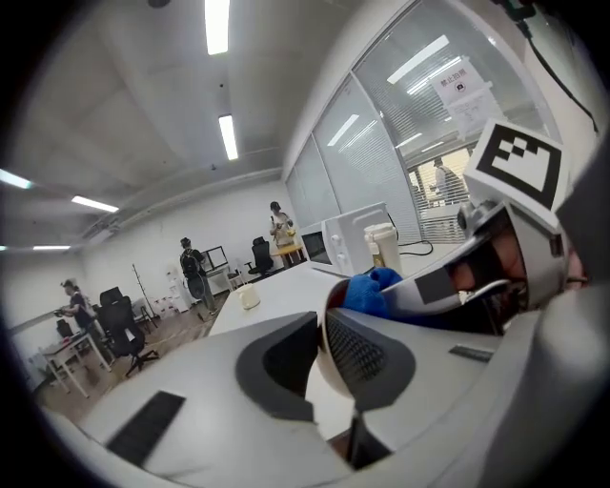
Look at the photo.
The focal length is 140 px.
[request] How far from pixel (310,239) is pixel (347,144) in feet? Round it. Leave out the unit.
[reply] 5
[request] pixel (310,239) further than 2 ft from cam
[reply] Yes.
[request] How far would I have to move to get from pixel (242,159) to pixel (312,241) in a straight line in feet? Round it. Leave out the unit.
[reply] 11
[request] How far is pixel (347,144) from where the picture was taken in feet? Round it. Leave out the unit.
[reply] 5
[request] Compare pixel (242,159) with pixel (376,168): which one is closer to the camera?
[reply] pixel (376,168)
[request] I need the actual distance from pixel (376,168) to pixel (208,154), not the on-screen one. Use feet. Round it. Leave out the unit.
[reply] 12
